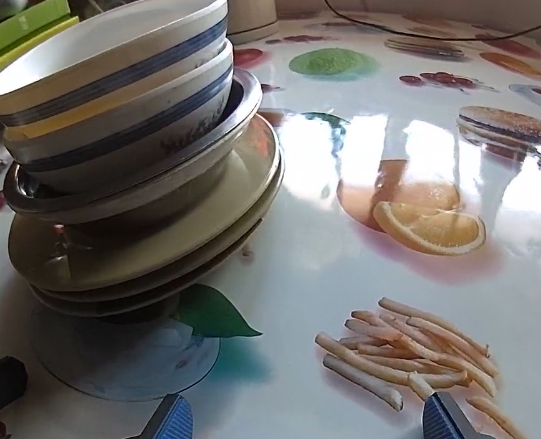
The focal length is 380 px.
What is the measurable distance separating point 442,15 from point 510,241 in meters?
0.552

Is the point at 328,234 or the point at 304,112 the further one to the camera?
the point at 304,112

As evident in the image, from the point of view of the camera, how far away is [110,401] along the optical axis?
0.418ft

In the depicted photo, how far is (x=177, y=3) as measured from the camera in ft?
0.565

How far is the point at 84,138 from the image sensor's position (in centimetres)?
12.0

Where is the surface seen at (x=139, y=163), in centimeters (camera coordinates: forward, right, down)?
(13.5, -4.8, -2.2)

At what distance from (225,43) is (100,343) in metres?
0.137

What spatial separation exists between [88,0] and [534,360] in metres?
0.697

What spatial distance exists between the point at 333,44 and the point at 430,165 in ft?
0.886

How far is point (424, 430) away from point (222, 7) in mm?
168

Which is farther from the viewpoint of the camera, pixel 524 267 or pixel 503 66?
pixel 503 66

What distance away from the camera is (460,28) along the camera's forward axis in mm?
491

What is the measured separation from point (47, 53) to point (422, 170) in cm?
21.5

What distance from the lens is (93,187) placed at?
0.437 ft

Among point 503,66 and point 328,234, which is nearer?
point 328,234

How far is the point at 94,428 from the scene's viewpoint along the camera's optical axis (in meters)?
0.119

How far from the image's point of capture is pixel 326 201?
0.637 feet

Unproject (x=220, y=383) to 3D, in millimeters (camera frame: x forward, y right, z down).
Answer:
(127, -19, 58)

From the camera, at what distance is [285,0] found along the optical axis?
0.610 m

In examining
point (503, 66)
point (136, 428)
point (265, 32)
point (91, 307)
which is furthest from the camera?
point (265, 32)

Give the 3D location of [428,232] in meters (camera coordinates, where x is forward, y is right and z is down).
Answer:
(0.169, 0.073, 0.004)

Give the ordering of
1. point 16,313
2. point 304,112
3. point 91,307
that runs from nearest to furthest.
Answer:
point 91,307 → point 16,313 → point 304,112

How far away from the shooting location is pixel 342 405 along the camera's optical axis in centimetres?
11.4
